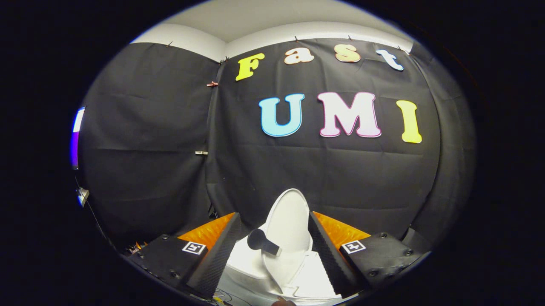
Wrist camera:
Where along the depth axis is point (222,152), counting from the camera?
about 43.8 in
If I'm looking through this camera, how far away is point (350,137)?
about 27.2 in
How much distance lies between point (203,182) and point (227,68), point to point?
about 56.2 in
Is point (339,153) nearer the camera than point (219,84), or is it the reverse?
point (339,153)
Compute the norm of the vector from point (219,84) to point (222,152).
about 33.3 in
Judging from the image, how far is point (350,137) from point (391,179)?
about 15.0 in
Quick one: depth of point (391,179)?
about 23.1 in
